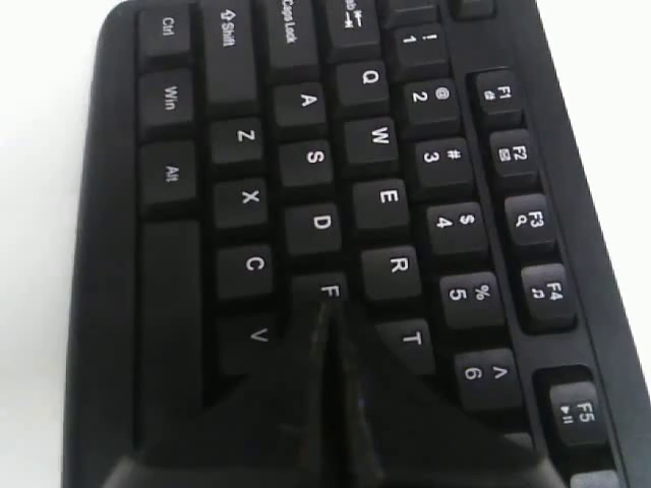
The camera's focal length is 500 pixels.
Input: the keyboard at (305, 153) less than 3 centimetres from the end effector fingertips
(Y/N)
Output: N
